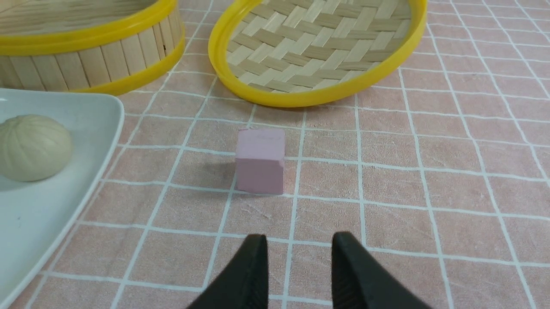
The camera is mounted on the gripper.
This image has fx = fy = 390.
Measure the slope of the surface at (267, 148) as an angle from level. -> 2°
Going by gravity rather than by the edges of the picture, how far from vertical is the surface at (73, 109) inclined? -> 50°
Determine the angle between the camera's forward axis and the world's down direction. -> 48°
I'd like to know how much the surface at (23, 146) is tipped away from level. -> 50°
